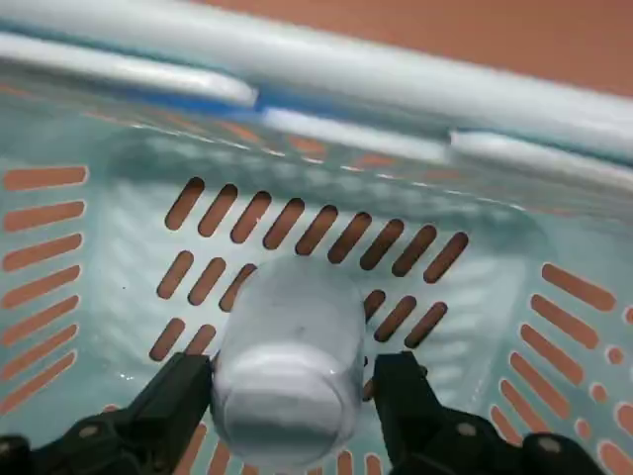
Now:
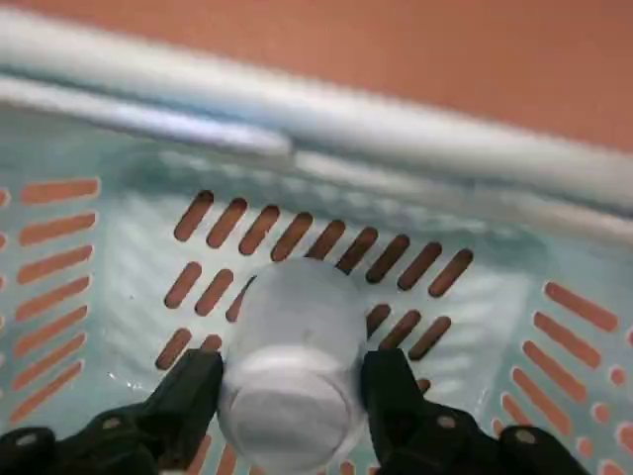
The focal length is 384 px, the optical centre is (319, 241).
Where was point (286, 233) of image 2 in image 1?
[278, 219]
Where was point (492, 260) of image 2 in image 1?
[488, 244]
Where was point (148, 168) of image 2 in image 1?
[137, 156]
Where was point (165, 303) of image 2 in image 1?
[158, 293]
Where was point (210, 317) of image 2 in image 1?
[203, 306]
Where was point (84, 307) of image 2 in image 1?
[75, 297]
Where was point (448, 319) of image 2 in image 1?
[444, 304]
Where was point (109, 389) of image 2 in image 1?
[102, 380]
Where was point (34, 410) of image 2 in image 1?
[23, 401]
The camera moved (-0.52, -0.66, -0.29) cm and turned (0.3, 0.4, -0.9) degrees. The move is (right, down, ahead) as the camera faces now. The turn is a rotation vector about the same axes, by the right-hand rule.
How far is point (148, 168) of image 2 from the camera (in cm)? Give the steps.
In image 1: (137, 156)
Lens distortion: small
With the camera's turn undone = (137, 156) rotated by (-0.3, -0.4, 0.9) degrees = (135, 155)
Shift in x = 135 - 148 = -13 px
Pixels from centre = 135 - 319 = -184 px
Depth = (focal length * move right - pixels from centre * move ahead) / shift = (384 * (-0.52) - (-184) * (-0.29)) / (-13) = (-199.68 - 53.36) / (-13) = -253.04 / (-13) = 19.5 cm
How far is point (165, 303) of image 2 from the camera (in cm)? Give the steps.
In image 1: (158, 293)
Lens distortion: small
With the camera's turn undone = (158, 293) rotated by (-0.3, -0.4, 0.9) degrees = (154, 293)
Shift in x = 154 - 165 = -11 px
Pixels from centre = 154 - 319 = -165 px
Depth = (focal length * move right - pixels from centre * move ahead) / shift = (384 * (-0.52) - (-165) * (-0.29)) / (-11) = (-199.68 - 47.85) / (-11) = -247.53 / (-11) = 22.5 cm
